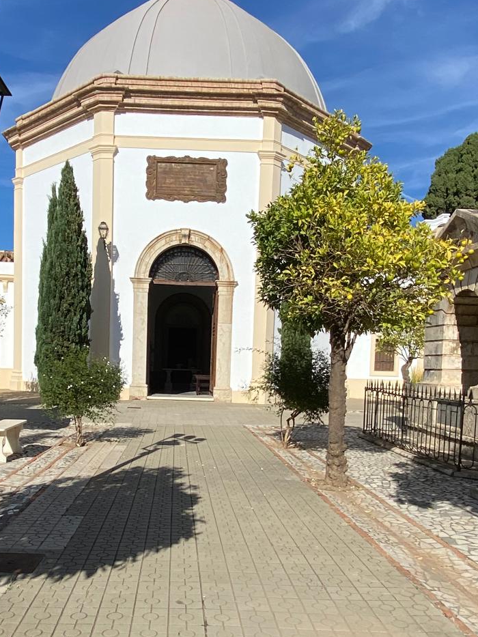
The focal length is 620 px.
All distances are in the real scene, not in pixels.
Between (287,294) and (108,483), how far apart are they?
443 centimetres

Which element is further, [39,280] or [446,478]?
[39,280]

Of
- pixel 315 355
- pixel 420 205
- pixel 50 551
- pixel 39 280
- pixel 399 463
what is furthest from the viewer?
pixel 39 280

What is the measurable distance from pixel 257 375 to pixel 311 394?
9758 mm

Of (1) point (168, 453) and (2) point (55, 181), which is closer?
(1) point (168, 453)

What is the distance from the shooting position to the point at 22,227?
25.8m

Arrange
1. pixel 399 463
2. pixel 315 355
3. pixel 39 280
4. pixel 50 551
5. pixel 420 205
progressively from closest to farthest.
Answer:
pixel 50 551 < pixel 420 205 < pixel 399 463 < pixel 315 355 < pixel 39 280

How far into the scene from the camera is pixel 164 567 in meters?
5.19

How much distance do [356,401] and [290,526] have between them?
18209 millimetres

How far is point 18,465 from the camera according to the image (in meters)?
9.68

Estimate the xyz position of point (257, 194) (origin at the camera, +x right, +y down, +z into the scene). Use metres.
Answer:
(0.62, -4.37, 23.17)

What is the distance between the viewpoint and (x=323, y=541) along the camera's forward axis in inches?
246

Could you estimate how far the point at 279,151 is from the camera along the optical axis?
917 inches

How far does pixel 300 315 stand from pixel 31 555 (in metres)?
6.11

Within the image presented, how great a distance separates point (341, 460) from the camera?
898 centimetres

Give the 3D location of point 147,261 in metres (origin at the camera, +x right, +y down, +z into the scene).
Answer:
(-3.33, -2.03, 22.70)

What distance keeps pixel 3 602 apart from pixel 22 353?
70.6 ft

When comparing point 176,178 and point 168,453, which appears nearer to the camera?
point 168,453

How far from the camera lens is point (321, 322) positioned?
10523 millimetres

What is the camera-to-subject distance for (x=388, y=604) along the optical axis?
4.62 metres

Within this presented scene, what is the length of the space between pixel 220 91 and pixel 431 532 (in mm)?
19497

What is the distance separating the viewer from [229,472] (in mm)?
9732

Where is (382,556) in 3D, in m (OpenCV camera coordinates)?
(1.38, 2.28, 5.84)
